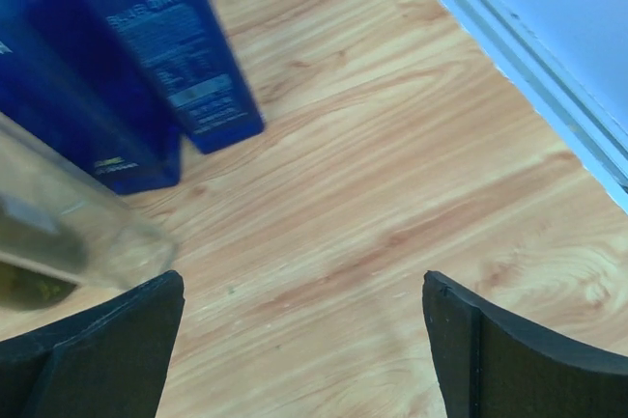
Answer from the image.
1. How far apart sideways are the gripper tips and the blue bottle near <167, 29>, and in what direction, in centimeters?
Looks like 7.9 cm left.
